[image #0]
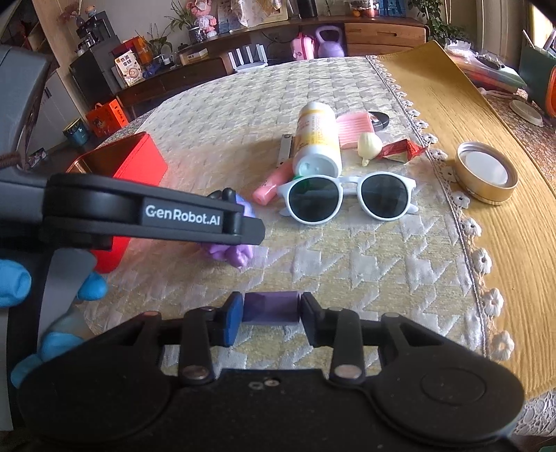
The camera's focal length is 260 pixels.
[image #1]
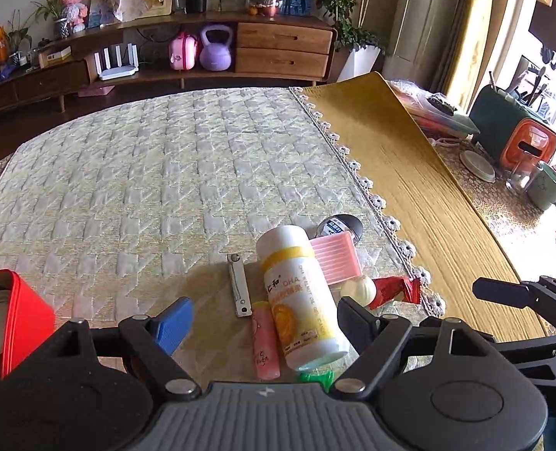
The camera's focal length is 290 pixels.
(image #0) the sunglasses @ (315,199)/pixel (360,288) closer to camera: pixel (360,288)
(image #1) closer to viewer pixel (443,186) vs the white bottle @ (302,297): the white bottle @ (302,297)
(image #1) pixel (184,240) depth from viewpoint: 0.259 meters
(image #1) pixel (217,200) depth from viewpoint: 0.297 meters
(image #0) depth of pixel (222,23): 1.422 meters
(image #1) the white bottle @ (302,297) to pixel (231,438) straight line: 0.146 meters
